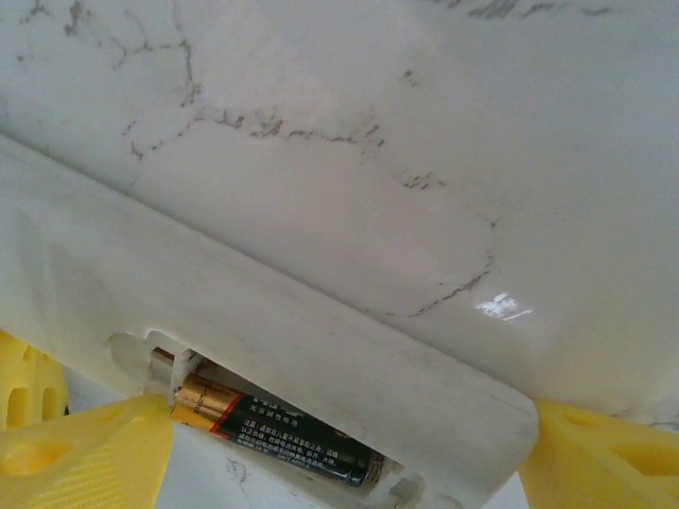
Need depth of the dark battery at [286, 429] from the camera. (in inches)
About 3.4 in

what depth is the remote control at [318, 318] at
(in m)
About 0.079 m

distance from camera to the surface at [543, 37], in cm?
About 5.6 cm

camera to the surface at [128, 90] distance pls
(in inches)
About 3.1 in

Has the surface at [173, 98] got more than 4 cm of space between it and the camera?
Yep

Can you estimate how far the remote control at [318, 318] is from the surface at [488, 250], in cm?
About 3.3 cm

